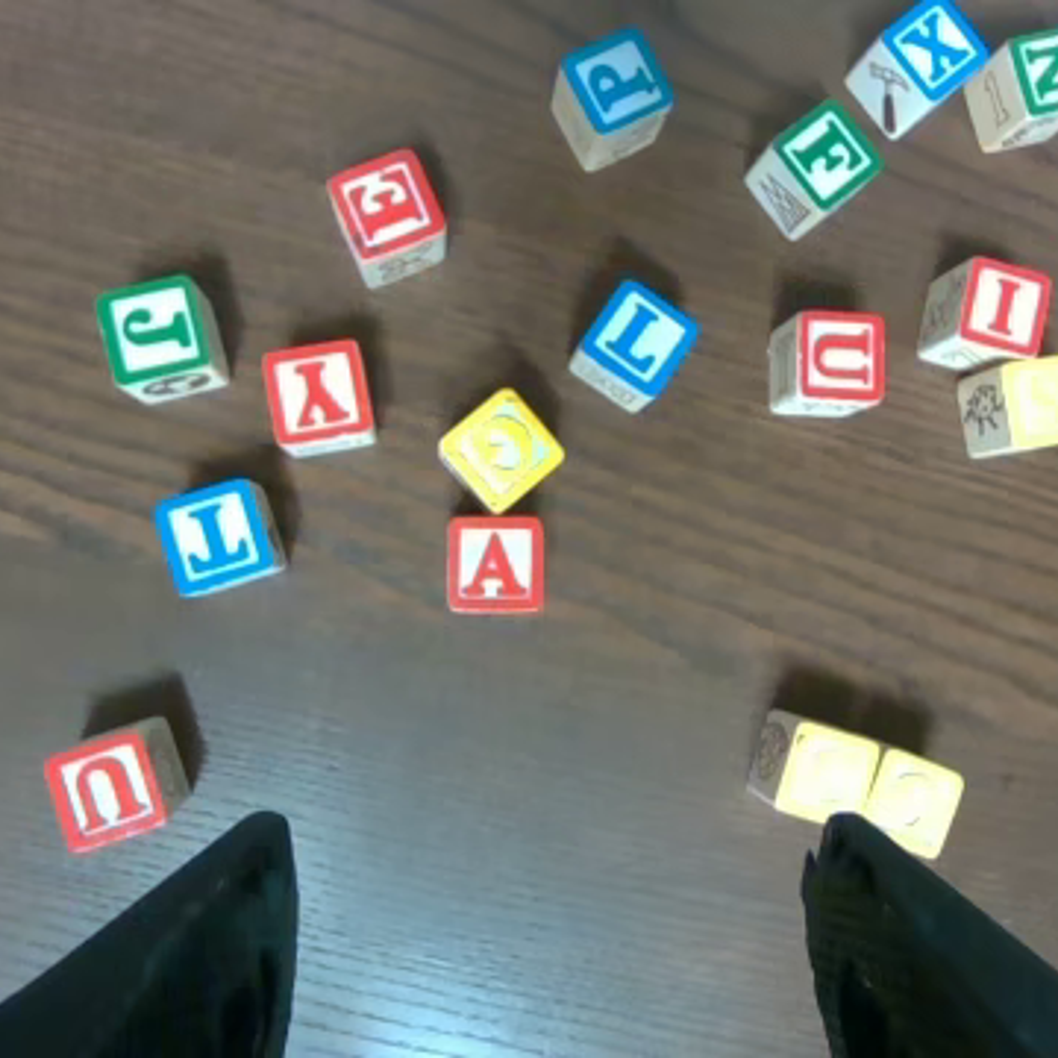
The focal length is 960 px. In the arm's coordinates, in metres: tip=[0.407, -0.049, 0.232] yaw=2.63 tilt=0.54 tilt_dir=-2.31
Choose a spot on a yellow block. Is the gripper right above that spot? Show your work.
Yellow block: pixel (501, 454)
Spot straight below the gripper: (446, 675)
Gap right in the picture ≈ 0.015 m
Gap up in the picture ≈ 0.073 m
Picture right, in the arm's axes = (cos(yaw), sin(yaw)) = (cos(2.63), sin(2.63)) = (-0.872, 0.490)
Picture up, in the arm's axes = (-sin(yaw), cos(yaw)) = (-0.490, -0.872)
Move = gap right · picture right + gap up · picture up = 0.015 · (-0.872, 0.490) + 0.073 · (-0.490, -0.872) = (-0.049, -0.056) m
Target = tip + move = (0.407, -0.049) + (-0.049, -0.056) = (0.358, -0.105) m
Distance to move = √((-0.049)² + (-0.056)²) = 0.074 m
Lined up (within 0.02 m)? 0.074 ≥ 0.02, so no
